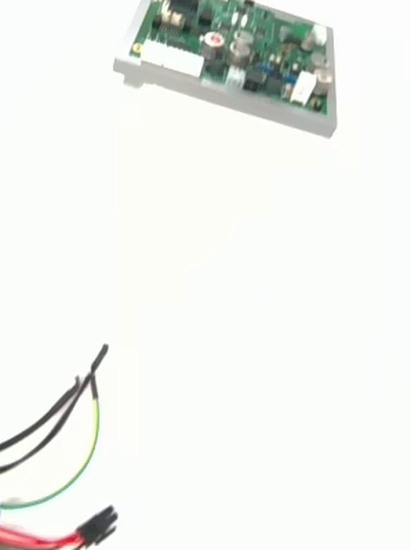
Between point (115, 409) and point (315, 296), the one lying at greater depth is point (315, 296).
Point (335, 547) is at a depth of forty-two centimetres.
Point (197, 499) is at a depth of forty-two centimetres.
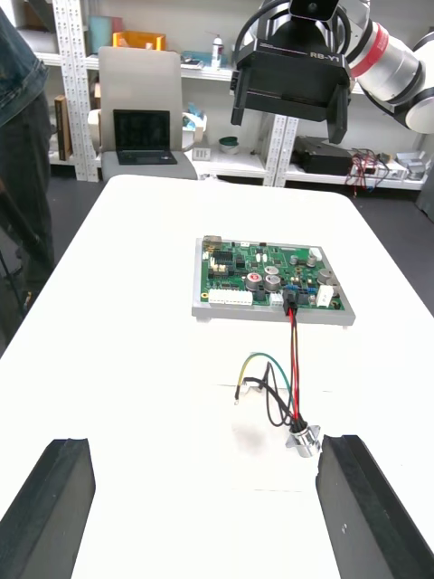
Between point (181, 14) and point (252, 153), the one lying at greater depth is point (252, 153).
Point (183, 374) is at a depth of fifty-two centimetres.
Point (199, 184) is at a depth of one hundred eleven centimetres.
